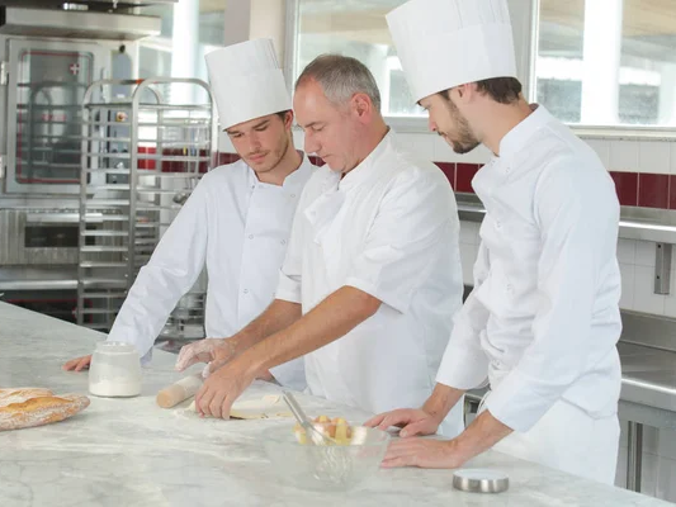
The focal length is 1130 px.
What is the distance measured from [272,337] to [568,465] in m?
0.59

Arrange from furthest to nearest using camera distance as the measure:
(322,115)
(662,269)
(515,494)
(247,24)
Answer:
(247,24) → (662,269) → (322,115) → (515,494)

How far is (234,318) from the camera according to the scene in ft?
9.63

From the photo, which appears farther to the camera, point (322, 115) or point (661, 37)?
point (661, 37)

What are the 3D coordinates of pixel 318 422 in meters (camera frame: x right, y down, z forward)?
(-0.03, 0.26, 1.71)

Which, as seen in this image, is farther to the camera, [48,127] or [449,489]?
[48,127]

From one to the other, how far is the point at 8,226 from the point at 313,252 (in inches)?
146

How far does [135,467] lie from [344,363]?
2.83 ft

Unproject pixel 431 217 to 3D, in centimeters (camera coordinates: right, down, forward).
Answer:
(20, -8, 236)

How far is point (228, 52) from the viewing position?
2983mm

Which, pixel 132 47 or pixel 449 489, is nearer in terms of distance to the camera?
pixel 449 489

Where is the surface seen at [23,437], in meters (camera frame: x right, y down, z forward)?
(-0.51, 0.30, 1.84)

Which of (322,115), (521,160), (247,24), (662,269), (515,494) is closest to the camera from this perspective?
(515,494)

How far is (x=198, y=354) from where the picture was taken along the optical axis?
2301mm

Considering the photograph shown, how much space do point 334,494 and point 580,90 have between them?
2826 millimetres

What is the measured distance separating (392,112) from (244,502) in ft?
12.2

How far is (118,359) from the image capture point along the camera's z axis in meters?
2.17

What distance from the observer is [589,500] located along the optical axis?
156cm

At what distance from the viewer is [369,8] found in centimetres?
519

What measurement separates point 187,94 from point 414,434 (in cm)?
542

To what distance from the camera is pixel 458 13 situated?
6.72 ft

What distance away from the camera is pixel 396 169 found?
7.97 ft

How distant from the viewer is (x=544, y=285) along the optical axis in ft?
5.86
